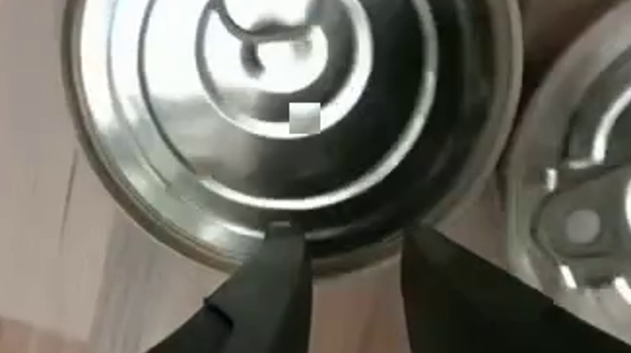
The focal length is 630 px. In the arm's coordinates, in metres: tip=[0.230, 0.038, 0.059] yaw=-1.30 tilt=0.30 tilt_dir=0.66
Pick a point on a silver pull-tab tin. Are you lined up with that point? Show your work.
Silver pull-tab tin: pixel (290, 37)
Going straight down, the gripper lands at: (356, 227)
Error right in the picture ≈ -0.014 m
Error up in the picture ≈ 0.040 m
Picture right, in the arm's axes = (cos(yaw), sin(yaw)) = (cos(-1.30), sin(-1.30)) = (0.267, -0.964)
Picture up, in the arm's axes = (-sin(yaw), cos(yaw)) = (0.964, 0.267)
Move = error right × picture right + error up × picture up = -0.014 × (0.267, -0.964) + 0.040 × (0.964, 0.267) = (0.035, 0.024) m
New position = tip + move = (0.230, 0.038) + (0.035, 0.024) = (0.265, 0.062) m
Length of the move = √(0.035² + 0.024²) = 0.042 m
Lined up (within 0.02 m)? 0.042 ≥ 0.02, so no
